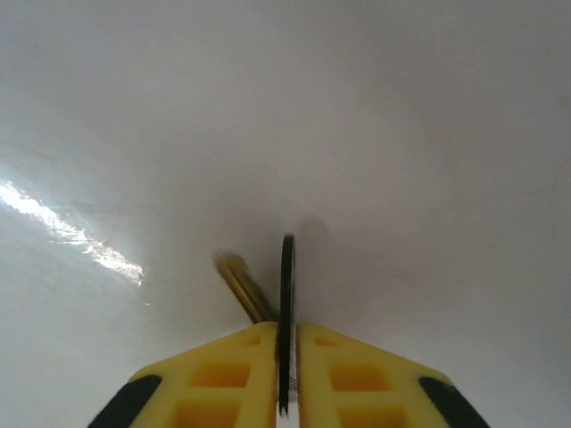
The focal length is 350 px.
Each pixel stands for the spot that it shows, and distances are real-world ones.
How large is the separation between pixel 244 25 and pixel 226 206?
0.048 metres

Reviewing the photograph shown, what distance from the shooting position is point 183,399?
0.191 ft

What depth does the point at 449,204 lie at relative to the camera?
10.8 cm

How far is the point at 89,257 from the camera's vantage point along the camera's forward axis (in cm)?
9.5

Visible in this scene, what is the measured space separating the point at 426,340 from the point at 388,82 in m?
0.084

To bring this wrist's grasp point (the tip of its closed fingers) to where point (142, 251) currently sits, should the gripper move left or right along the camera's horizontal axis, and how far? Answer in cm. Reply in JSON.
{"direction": "left", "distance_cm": 4.1}

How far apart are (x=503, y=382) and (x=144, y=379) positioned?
0.414 ft

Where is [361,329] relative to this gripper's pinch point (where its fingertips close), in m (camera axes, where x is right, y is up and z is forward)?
(0.024, -0.003, 0.018)

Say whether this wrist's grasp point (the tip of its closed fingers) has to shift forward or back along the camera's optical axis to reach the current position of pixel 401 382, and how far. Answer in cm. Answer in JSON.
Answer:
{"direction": "back", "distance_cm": 3.1}

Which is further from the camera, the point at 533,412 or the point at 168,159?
the point at 533,412

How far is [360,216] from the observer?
0.105m

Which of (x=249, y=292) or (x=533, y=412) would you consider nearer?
(x=249, y=292)

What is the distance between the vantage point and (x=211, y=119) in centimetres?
9.3

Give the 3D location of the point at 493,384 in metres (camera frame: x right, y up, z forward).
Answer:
(0.076, -0.062, 0.126)

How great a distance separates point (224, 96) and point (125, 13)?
30mm

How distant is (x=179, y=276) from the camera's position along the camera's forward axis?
100mm

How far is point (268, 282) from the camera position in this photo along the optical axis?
104 millimetres

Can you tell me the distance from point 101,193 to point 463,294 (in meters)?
0.115

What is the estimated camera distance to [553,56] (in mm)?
104

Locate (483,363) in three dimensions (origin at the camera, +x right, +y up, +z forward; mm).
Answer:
(71, -53, 123)

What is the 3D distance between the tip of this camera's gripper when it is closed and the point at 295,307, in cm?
1.5

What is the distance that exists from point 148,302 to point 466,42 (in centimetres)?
11.8

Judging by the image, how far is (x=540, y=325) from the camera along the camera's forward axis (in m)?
0.124

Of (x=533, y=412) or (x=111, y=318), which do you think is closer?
(x=111, y=318)

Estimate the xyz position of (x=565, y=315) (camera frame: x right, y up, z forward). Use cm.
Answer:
(10.1, -3.6, 12.4)
